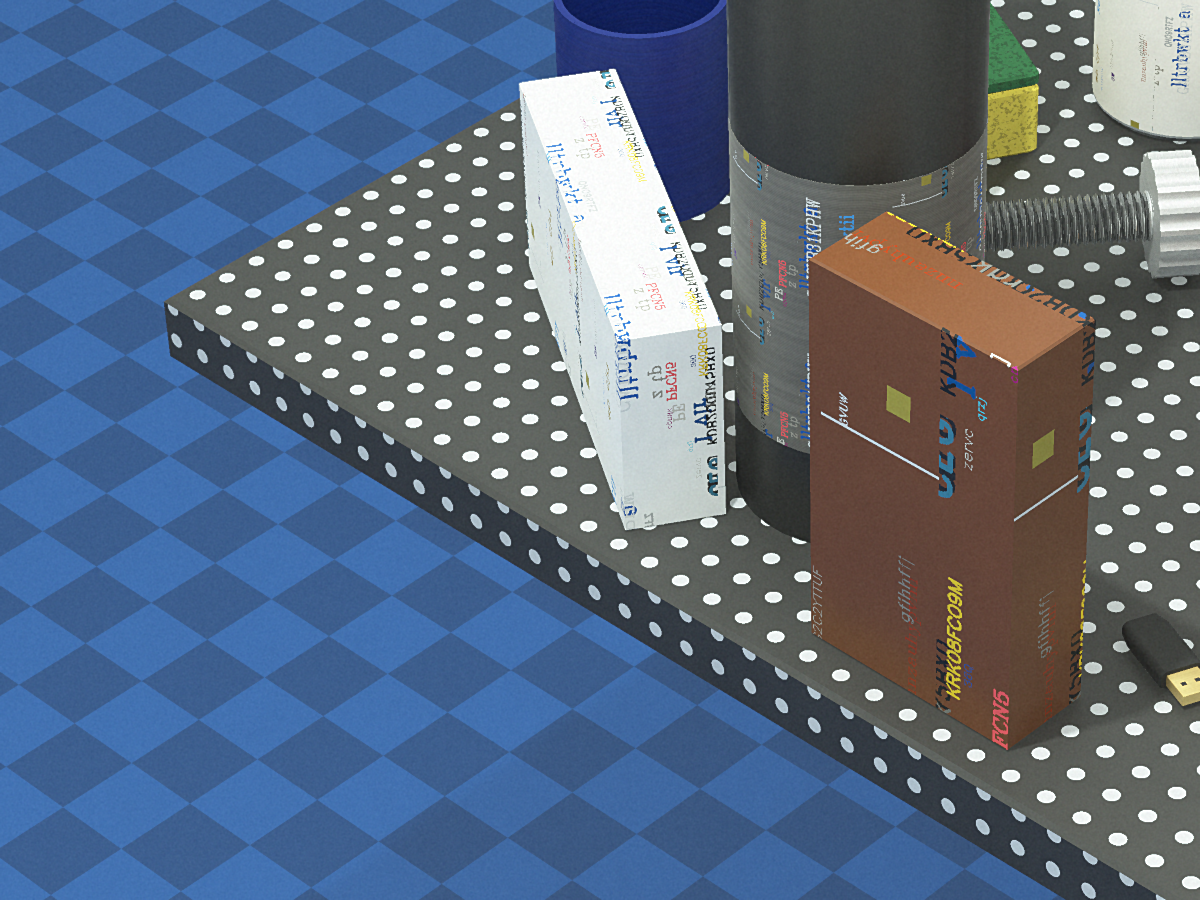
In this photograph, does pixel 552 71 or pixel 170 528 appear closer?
pixel 170 528

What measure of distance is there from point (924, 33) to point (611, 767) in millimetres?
1075

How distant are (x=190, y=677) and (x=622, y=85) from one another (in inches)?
36.34

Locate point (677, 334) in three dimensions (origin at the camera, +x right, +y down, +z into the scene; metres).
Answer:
(0.027, -0.040, 1.511)

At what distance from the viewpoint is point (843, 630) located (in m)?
1.50

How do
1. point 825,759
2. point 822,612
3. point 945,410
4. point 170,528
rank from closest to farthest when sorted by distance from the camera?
point 945,410
point 822,612
point 825,759
point 170,528

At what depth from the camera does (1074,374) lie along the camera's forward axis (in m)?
1.39

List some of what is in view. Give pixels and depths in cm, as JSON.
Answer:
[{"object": "bolt", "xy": [1115, 217], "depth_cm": 165.6}, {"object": "plug", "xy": [1164, 656], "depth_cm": 148.2}]

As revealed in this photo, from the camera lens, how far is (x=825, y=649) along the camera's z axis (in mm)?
1503

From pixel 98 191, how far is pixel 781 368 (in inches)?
58.01

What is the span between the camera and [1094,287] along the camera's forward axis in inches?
65.64

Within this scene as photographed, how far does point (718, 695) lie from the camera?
2490mm

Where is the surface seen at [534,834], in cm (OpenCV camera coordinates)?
(-3.6, 21.1, 240.3)

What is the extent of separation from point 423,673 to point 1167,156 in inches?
37.28

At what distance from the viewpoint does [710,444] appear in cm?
154.3

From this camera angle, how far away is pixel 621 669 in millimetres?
2512

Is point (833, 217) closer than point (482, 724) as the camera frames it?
Yes

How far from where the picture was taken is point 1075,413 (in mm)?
1398
